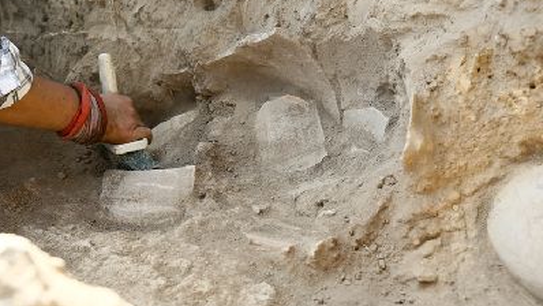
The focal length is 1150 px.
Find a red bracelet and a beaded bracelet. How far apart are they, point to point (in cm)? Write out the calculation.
Red bracelet: at (79, 112), depth ≈ 149.9 cm
Beaded bracelet: at (86, 118), depth ≈ 150.1 cm
Difference in the image plane ≈ 1.1 cm
Depth difference = 150.1 − 149.9 = 0.2 cm
Straight-line distance = √(difference in the image plane² + depth difference²) = √(1.1² + 0.2²) = 1.1 cm
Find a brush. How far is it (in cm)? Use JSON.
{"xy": [126, 150], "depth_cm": 152.8}
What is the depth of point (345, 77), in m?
1.44
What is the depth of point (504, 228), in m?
1.27
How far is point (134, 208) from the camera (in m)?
1.46
